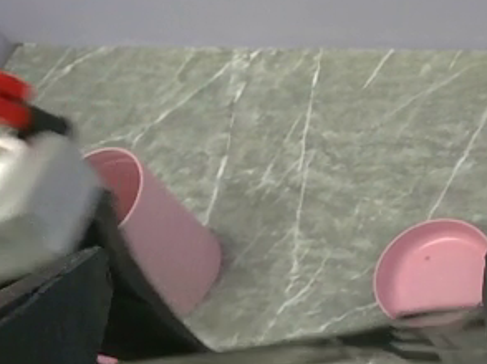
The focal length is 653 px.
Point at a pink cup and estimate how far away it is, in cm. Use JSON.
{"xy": [162, 245], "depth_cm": 60.3}
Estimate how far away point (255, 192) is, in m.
0.727
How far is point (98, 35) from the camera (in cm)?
95.5
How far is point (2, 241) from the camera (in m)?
0.219
